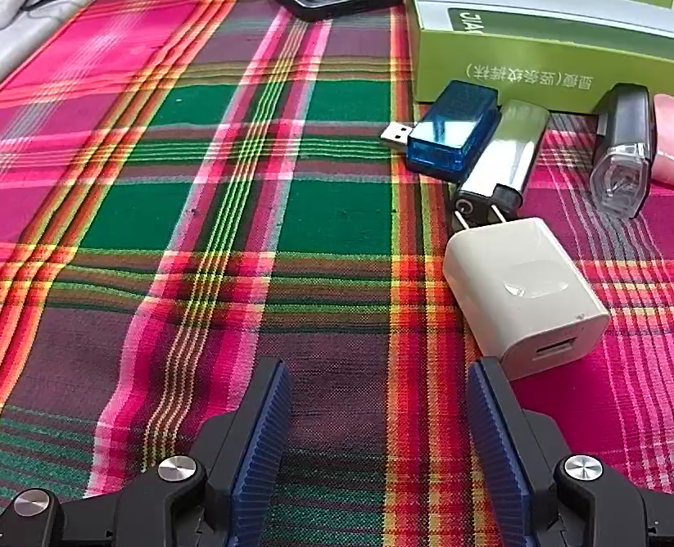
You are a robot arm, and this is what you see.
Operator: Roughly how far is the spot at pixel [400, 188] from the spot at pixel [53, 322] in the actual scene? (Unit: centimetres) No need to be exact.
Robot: 13 cm
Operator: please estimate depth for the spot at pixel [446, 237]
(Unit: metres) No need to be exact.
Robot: 0.16 m
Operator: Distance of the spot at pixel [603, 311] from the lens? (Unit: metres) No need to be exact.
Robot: 0.11 m
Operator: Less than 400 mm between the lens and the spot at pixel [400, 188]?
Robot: yes
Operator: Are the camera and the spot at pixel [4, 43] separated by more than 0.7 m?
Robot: no
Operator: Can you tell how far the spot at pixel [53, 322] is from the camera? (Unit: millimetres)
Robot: 144 mm
